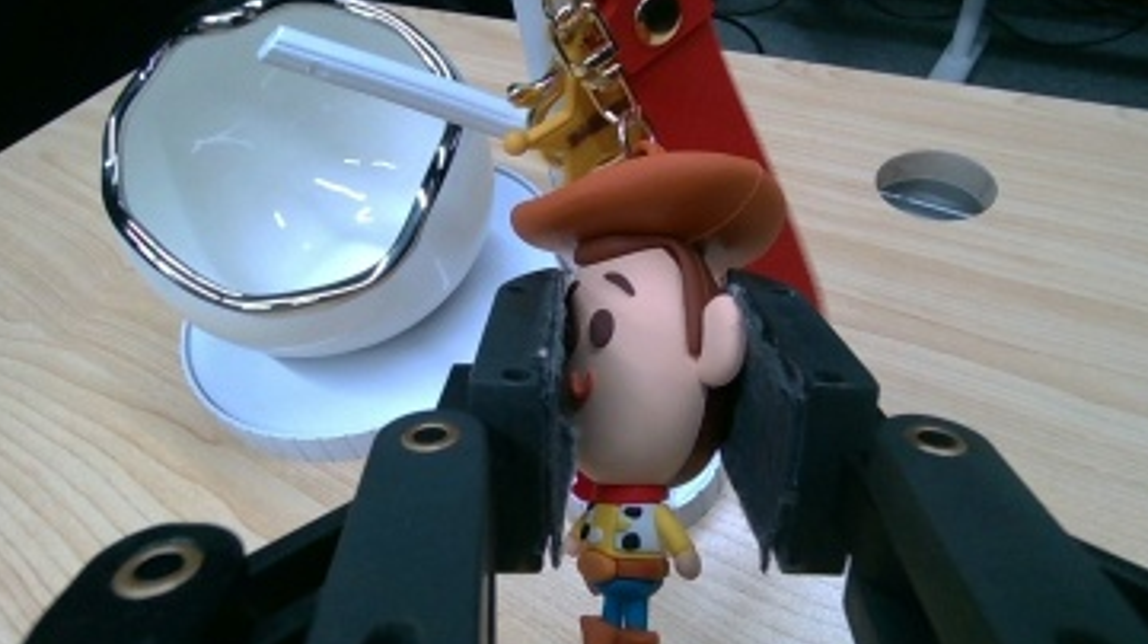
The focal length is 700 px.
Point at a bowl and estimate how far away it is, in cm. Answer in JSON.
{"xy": [298, 196], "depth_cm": 29.4}
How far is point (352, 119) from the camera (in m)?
0.288
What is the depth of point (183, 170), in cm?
25.9
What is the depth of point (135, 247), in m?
0.221
